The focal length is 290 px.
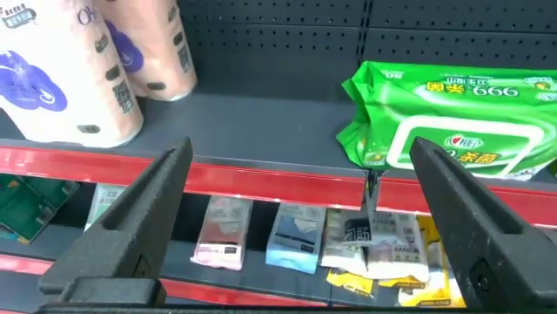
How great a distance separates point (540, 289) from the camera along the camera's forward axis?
62mm

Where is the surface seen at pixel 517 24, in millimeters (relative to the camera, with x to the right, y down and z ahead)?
(384, -212, 451)

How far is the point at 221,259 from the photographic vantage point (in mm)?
659

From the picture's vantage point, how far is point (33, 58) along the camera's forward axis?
280 mm

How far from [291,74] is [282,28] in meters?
0.093

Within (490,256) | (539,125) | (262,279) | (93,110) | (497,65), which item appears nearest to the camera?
(490,256)

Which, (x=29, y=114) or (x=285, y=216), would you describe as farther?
(x=285, y=216)

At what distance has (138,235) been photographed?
0.255 ft

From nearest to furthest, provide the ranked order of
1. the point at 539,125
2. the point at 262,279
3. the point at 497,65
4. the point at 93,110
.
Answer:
the point at 539,125
the point at 93,110
the point at 497,65
the point at 262,279

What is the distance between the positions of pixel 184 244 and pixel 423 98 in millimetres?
660

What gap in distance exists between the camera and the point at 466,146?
26.1 centimetres

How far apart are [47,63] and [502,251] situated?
1.234 feet

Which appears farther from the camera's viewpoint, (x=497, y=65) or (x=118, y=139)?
(x=497, y=65)

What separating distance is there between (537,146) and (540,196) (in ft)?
0.278

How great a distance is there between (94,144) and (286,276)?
1.631ft

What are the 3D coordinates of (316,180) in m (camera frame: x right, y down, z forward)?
(0.043, 0.026, 0.320)

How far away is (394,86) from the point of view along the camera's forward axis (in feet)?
0.816

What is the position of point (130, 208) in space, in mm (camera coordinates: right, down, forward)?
(-45, 16, 85)

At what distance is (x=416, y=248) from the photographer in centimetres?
64.1

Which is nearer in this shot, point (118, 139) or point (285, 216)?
point (118, 139)

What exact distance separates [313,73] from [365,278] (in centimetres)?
48.0

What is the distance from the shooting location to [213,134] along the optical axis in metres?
0.368

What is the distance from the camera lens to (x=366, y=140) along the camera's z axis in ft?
0.956
